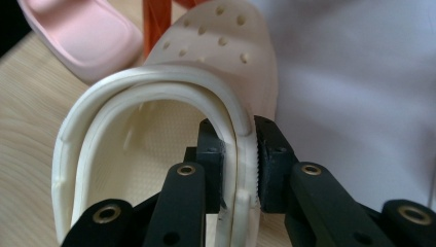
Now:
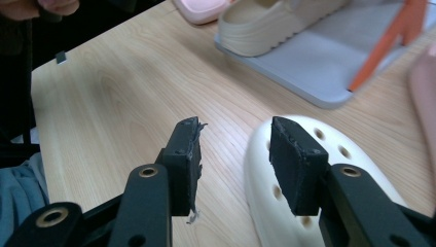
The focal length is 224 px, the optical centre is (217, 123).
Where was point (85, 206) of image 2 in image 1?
out of view
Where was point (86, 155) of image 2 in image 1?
out of view
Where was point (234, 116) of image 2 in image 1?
out of view
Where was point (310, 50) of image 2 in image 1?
[316, 109]
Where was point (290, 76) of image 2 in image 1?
hidden
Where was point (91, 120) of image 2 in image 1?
out of view
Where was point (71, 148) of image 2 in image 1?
out of view
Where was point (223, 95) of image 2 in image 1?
out of view
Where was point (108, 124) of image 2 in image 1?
out of view
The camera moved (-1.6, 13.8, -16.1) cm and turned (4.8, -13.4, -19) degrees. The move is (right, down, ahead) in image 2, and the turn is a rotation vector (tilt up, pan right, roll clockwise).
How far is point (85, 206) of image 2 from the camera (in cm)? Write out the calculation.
In image 1: out of view, so can't triangulate
Depth ~ 24.9 cm
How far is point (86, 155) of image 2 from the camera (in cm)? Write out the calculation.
In image 1: out of view, so can't triangulate
Depth ~ 29.5 cm
